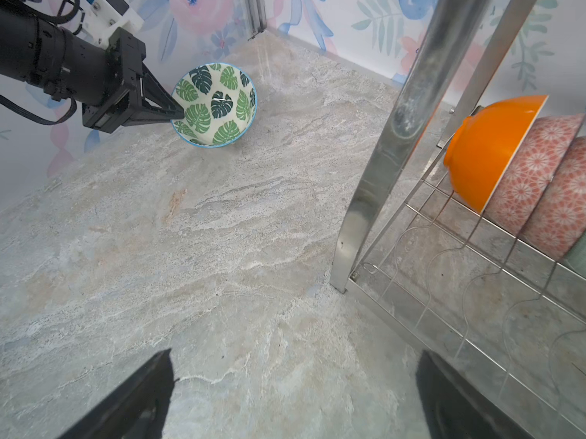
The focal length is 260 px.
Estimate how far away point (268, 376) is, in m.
0.267
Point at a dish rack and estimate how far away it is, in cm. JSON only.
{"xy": [569, 359], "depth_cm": 25.7}
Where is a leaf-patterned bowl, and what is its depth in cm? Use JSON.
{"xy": [216, 92], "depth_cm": 39.6}
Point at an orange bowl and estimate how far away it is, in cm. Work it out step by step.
Position in the image: (487, 140)
Opposite edges: (461, 124), (514, 155)
Apparent size = sqrt((514 - 461)**2 + (155 - 124)**2) = 61 px
Real size ~ 6.2 cm
Depth = focal length * real size / apparent size = 260 * 6.2 / 61 = 26.4 cm
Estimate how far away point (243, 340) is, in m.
0.285
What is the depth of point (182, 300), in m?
0.310
